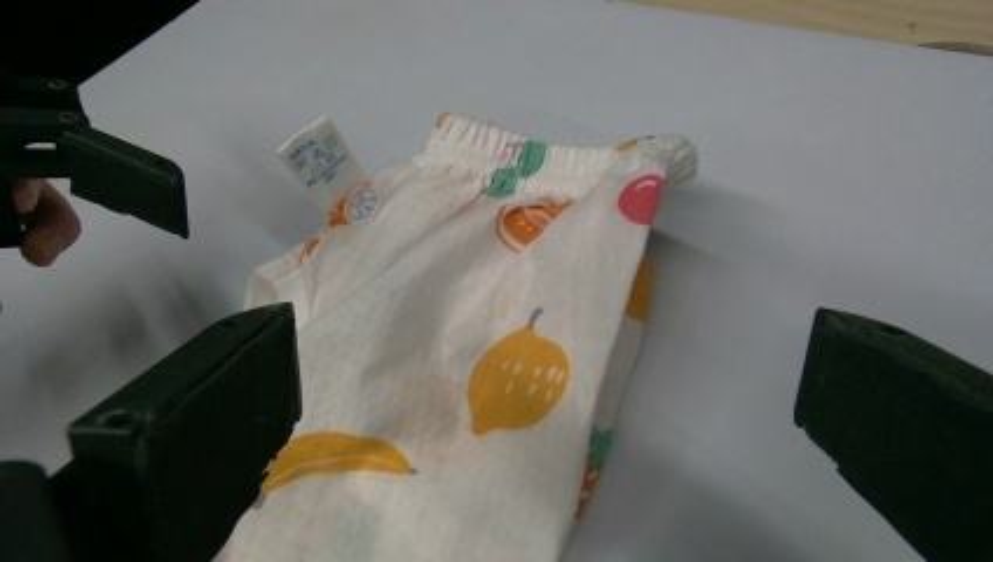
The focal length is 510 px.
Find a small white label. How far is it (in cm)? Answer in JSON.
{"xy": [314, 153], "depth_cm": 17.0}
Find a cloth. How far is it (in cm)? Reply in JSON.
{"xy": [457, 284], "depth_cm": 15.7}
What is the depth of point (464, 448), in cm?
14.7
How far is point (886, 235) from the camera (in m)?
0.149
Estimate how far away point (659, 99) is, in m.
0.213
